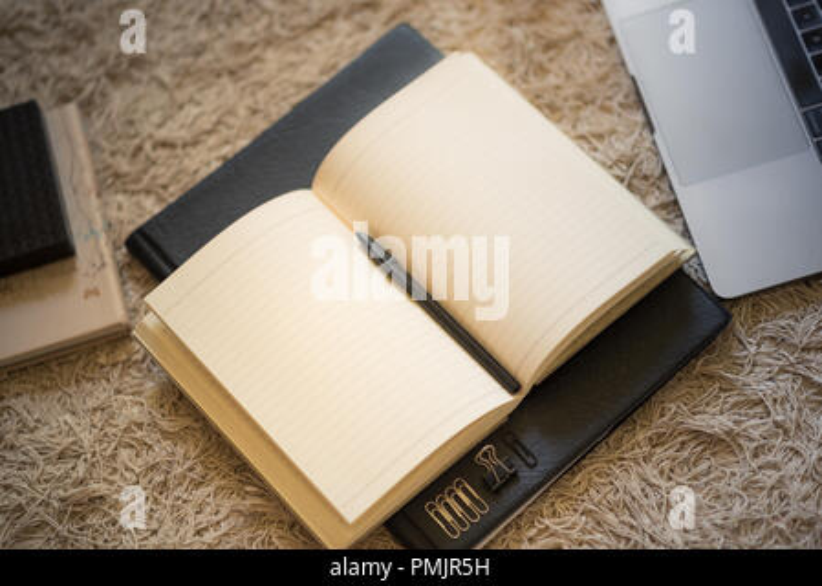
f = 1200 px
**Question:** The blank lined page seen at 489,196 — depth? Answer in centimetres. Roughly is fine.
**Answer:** 73

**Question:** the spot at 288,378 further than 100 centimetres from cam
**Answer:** No.

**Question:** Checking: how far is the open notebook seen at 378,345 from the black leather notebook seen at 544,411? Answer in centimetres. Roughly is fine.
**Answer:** 11

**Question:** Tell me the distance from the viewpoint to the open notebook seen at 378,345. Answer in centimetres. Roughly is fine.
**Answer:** 71

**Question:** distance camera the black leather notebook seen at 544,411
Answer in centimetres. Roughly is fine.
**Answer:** 74

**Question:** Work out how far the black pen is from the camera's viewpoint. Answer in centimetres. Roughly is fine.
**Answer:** 73

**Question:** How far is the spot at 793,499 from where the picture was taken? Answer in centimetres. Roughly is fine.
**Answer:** 74

